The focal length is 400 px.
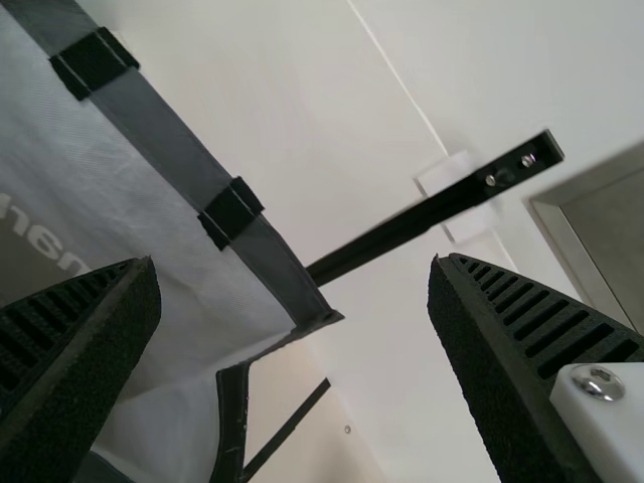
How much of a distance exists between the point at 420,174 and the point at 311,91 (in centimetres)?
20.0

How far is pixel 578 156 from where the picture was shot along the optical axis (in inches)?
21.64

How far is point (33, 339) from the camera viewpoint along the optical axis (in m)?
0.08

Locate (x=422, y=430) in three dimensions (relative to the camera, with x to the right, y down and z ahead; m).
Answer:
(0.166, 0.316, 0.657)

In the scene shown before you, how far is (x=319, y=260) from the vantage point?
658mm

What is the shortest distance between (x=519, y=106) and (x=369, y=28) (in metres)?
0.25

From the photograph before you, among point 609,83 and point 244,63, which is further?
point 244,63

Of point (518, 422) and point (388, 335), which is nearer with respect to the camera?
point (518, 422)

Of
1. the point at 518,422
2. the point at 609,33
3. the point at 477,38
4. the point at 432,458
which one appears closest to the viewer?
the point at 518,422

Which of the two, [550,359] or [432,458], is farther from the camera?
[432,458]

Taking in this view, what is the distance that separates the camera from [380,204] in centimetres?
56.7

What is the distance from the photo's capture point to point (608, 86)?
509 mm

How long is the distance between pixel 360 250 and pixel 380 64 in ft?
0.86

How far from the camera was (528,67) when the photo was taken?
546 millimetres

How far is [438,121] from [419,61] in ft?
0.31

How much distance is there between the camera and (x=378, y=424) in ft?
2.31

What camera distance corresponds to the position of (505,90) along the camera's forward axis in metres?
0.57

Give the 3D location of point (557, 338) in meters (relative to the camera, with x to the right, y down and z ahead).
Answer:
(0.046, 0.019, 0.076)

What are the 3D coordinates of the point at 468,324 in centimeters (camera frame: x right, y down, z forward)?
(3.2, 1.9, 8.7)

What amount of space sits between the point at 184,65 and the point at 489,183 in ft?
1.78

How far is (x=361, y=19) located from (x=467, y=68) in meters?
0.18

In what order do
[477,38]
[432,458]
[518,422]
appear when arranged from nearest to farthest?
1. [518,422]
2. [477,38]
3. [432,458]

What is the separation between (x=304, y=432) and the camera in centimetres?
65.6
